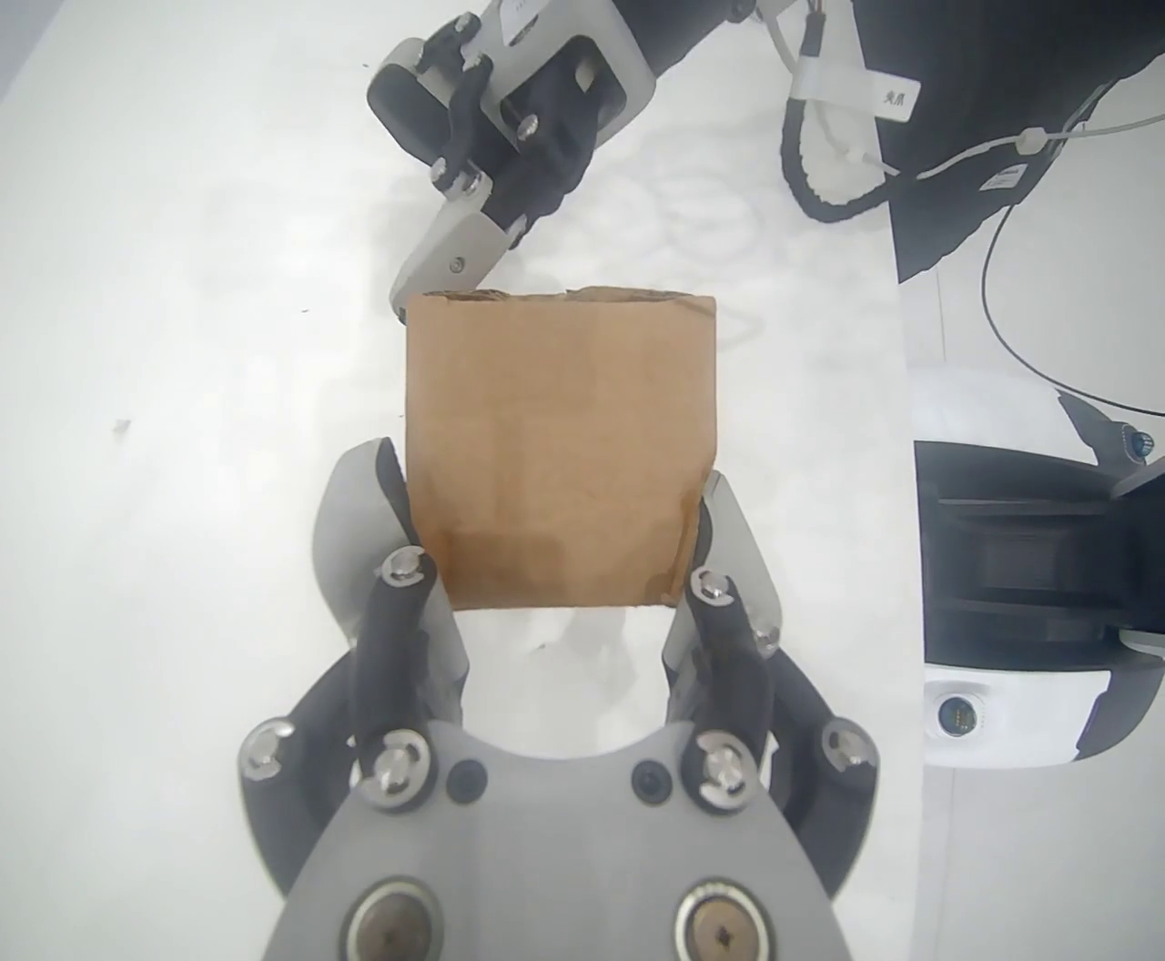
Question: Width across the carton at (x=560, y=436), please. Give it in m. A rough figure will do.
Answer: 0.09 m

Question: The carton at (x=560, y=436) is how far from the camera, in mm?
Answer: 117 mm

